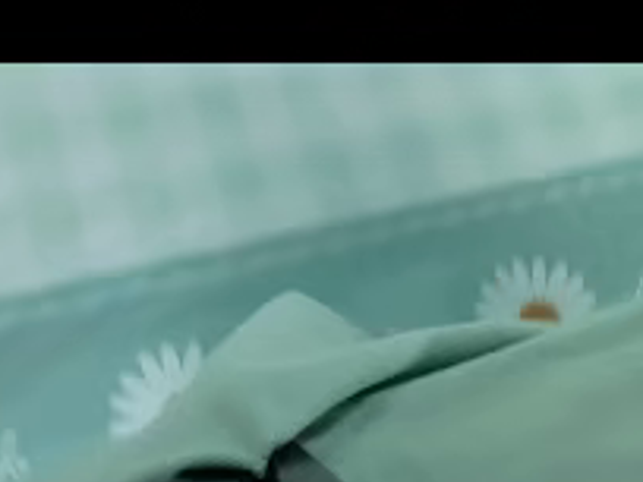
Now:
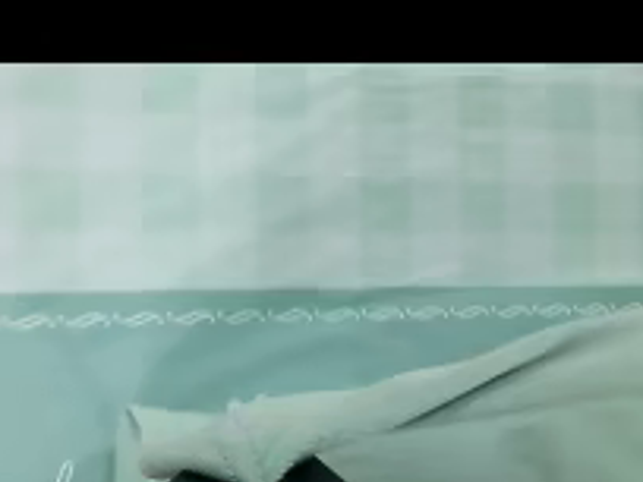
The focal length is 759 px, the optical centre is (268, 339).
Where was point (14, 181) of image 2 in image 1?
out of view
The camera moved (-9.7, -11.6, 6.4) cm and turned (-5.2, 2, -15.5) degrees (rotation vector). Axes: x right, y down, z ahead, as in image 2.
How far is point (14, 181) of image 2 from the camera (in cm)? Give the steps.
In image 1: out of view, so can't triangulate
Depth ≈ 48.3 cm
